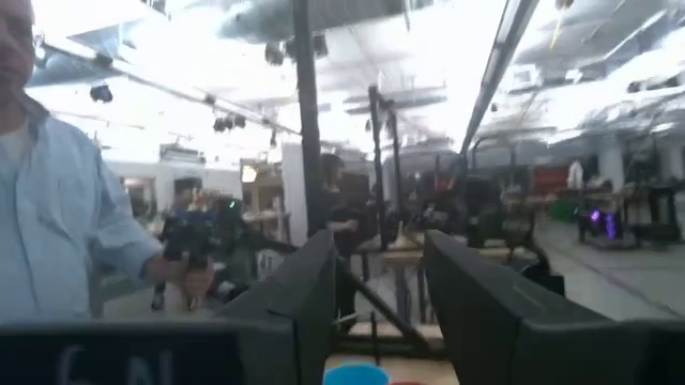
Prompt: Find the depth of the surface at x=641, y=46. (Unit: m)
Response: 4.09

Prompt: Find the depth of the surface at x=383, y=365. (Unit: m)
Response: 0.72

Prompt: Find the depth of the surface at x=594, y=107. (Unit: m)
Response: 4.82

Prompt: Find the depth of the surface at x=587, y=120. (Unit: m)
Response: 5.02

Prompt: Find the depth of the surface at x=361, y=42. (Unit: m)
Response: 3.59

Prompt: Find the depth of the surface at x=466, y=237. (Unit: m)
Response: 0.59

Prompt: depth of the surface at x=533, y=247
(Unit: m)
Response: 0.62

Prompt: Give the 3D distance separating the surface at x=587, y=120 and the surface at x=361, y=42. (Unit: m)
Response: 3.68

